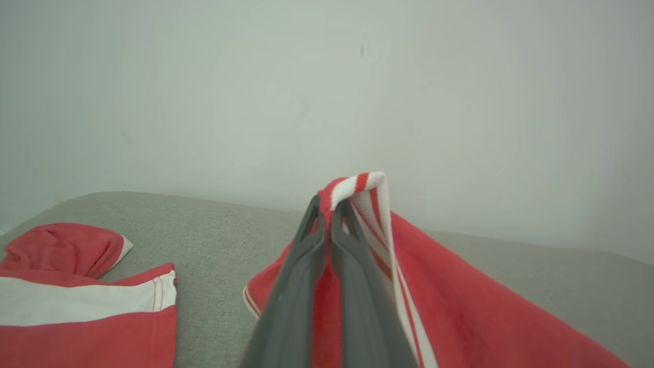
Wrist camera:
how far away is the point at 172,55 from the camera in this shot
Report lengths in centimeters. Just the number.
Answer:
43.7
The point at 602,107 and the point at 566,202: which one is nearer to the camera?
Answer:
point at 602,107
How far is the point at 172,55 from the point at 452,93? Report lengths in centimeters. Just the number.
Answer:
49.8
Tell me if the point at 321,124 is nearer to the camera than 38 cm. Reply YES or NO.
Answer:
NO.
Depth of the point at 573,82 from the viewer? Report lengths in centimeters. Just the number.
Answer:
45.8
